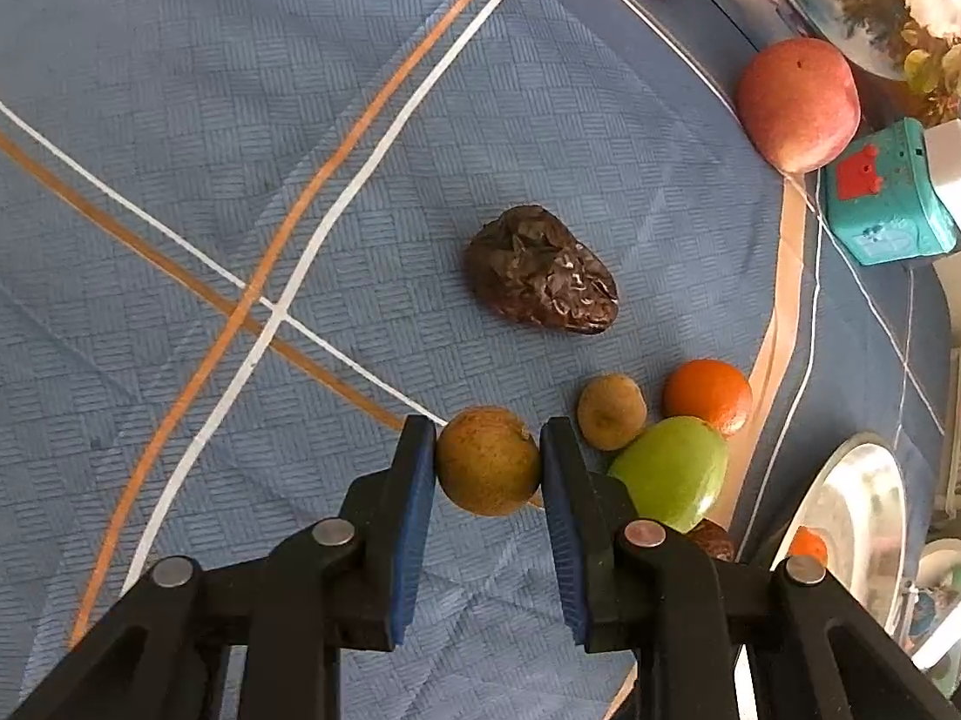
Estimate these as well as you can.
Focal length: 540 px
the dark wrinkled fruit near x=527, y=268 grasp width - 3 cm
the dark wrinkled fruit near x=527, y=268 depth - 15 cm
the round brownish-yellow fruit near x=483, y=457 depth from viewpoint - 10 cm
